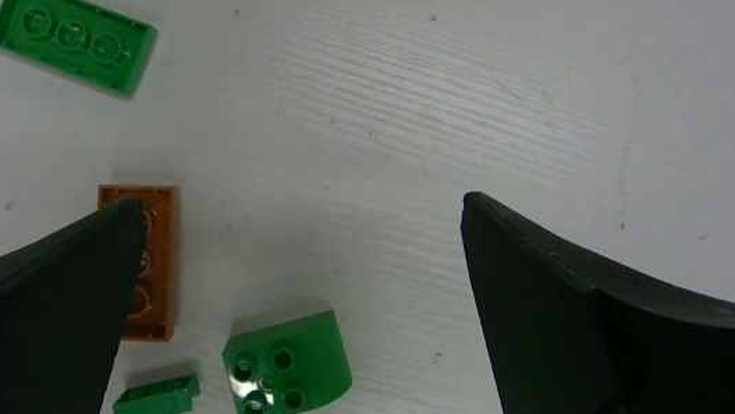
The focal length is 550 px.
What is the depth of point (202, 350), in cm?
23.7
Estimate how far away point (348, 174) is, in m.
0.24
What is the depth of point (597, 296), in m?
0.08
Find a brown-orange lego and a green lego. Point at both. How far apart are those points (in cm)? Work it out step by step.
Brown-orange lego: at (149, 321), depth: about 22.7 cm
Green lego: at (45, 24), depth: about 23.4 cm
Offset across the image: about 13.3 cm
Depth offset = 23.4 - 22.7 = 0.7 cm
Straight-line distance = sqrt(offset across the image^2 + depth offset^2) = sqrt(13.3^2 + 0.7^2) = 13.3 cm
